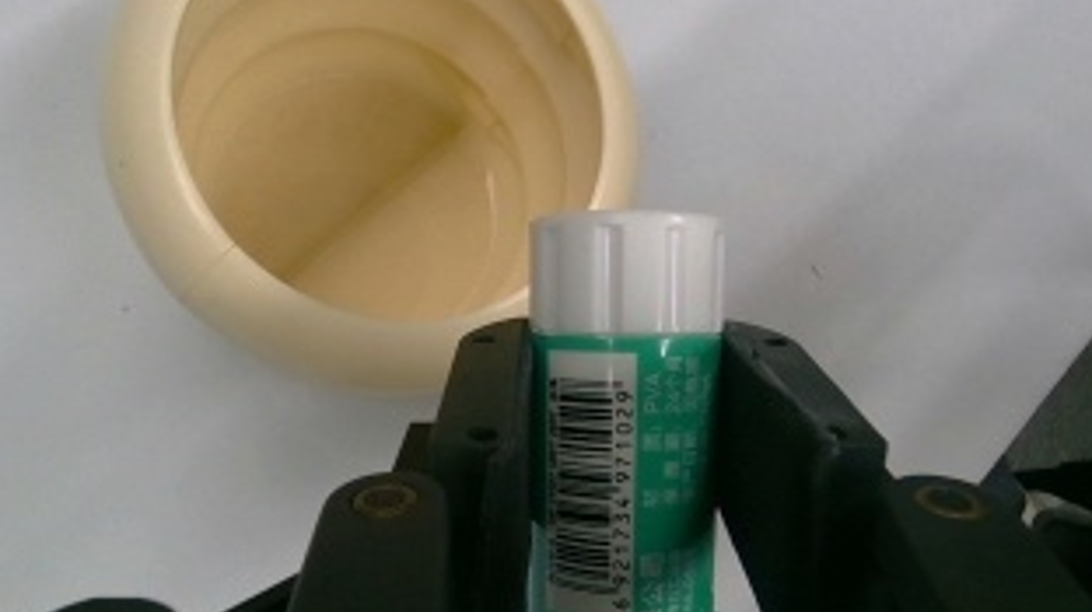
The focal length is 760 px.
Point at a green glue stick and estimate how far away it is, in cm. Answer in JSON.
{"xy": [628, 274], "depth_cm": 8.0}
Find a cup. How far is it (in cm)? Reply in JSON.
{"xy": [365, 106], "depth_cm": 22.3}
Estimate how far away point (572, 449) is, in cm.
8.6
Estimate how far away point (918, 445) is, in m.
0.305
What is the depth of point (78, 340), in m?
0.203
